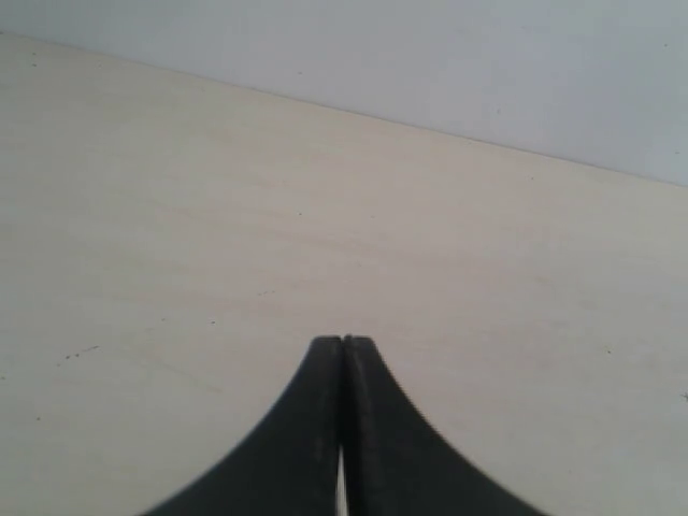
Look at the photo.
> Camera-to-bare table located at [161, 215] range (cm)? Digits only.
42.4
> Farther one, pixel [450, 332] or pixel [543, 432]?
pixel [450, 332]
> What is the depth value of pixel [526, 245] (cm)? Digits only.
50.7
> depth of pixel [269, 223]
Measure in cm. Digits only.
44.7
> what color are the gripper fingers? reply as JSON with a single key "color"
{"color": "black"}
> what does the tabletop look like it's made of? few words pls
Pale wood or wood-look laminate
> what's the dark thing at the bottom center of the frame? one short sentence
It's the robot's gripper, with its two fingers together.
